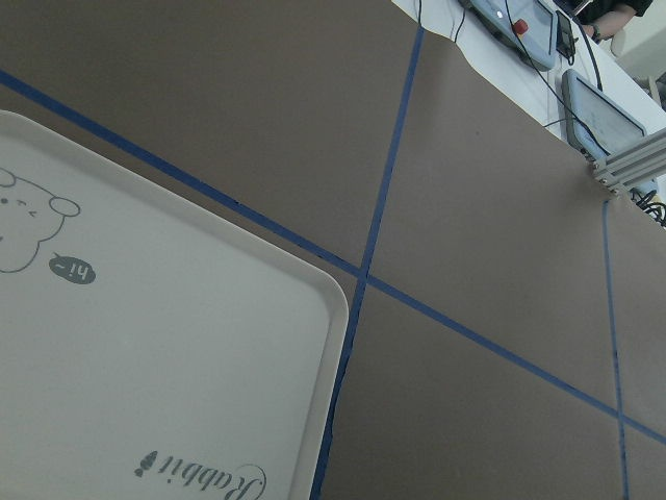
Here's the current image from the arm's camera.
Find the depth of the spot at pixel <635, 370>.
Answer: 65.2 cm from the camera.
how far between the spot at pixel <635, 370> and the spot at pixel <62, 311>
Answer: Approximately 68.5 cm.
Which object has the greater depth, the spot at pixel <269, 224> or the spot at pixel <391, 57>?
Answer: It would be the spot at pixel <391, 57>.
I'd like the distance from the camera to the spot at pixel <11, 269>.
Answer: It's about 29.8 cm away.
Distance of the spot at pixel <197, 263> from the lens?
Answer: 36.5 cm or so.
